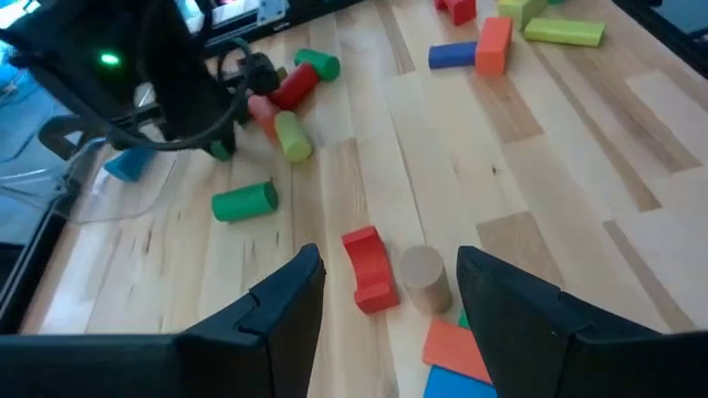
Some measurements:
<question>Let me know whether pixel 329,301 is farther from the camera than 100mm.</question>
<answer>yes</answer>
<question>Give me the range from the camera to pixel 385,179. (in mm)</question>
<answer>354mm</answer>
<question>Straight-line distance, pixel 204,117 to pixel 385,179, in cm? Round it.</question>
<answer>18cm</answer>
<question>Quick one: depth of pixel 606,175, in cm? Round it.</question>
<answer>29cm</answer>
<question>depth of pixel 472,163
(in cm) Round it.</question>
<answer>34cm</answer>
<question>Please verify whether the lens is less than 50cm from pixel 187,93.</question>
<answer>yes</answer>
